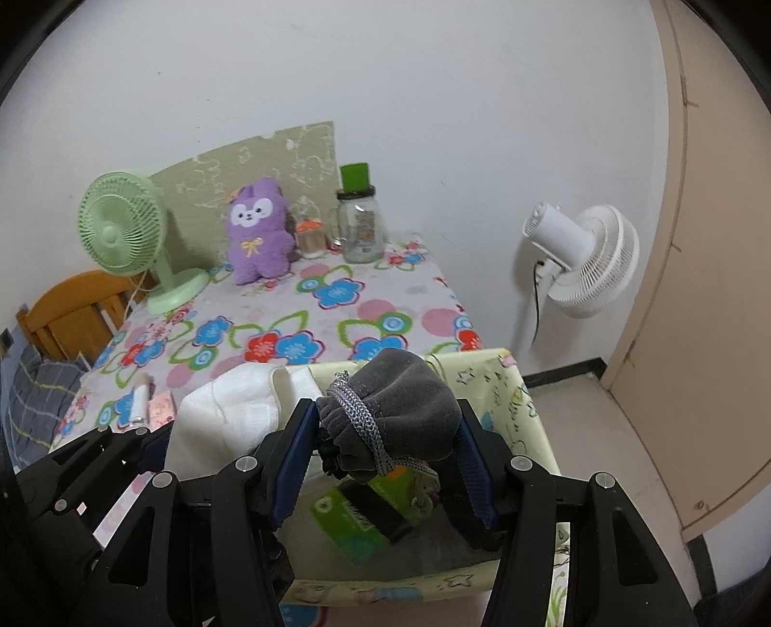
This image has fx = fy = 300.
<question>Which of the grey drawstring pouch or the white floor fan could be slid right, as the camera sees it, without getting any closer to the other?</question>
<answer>the white floor fan</answer>
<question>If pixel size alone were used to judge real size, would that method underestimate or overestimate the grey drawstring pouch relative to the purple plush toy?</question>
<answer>overestimate</answer>
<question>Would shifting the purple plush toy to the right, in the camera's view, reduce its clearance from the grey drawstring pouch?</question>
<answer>yes</answer>
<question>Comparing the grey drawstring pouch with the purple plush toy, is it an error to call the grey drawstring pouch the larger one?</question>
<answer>yes</answer>
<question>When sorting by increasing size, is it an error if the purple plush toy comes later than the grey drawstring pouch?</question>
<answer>no</answer>
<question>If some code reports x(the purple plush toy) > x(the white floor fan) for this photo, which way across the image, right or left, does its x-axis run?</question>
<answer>left</answer>
